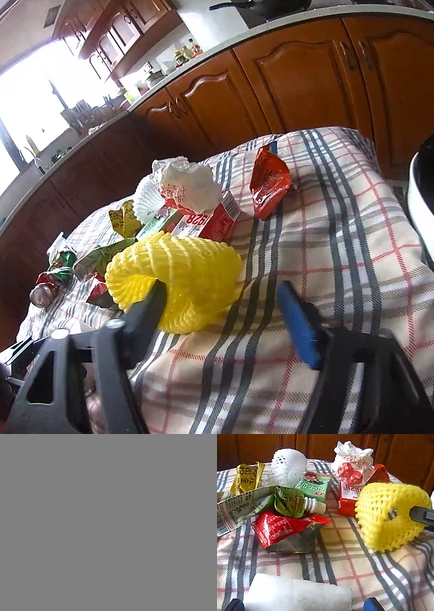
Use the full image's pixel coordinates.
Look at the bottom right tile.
[request] What's the distance from my viewpoint to the point at column 367, row 462 in centimeters?
[reply] 23.4 centimeters or so.
[request] What distance separates the point at column 242, row 581 from the point at column 269, row 540 in centimeters?
[reply] It's about 5.0 centimeters.
[request] What is the direct line distance between the point at column 397, row 606 and the point at column 254, row 454 in centimeters?
[reply] 106.0 centimeters or so.
[request] Can you estimate how far the point at column 246, row 489 is from the point at column 251, row 468 in centimeters?
[reply] Approximately 3.5 centimeters.
[request] Who's closer to the camera, the point at column 246, row 489 or the point at column 242, row 581?
[reply] The nearer one is the point at column 242, row 581.
[request] For this image, determine the depth of the point at column 251, row 468. Answer in centimeters.
[reply] The point at column 251, row 468 sits about 23.7 centimeters away.
[request] Does the point at column 254, row 454 lie beyond 220 centimeters of the camera?
[reply] No.
[request] Estimate how far from the lens the point at column 269, row 540 is. Answer in centimeters.
[reply] That's 15.1 centimeters.
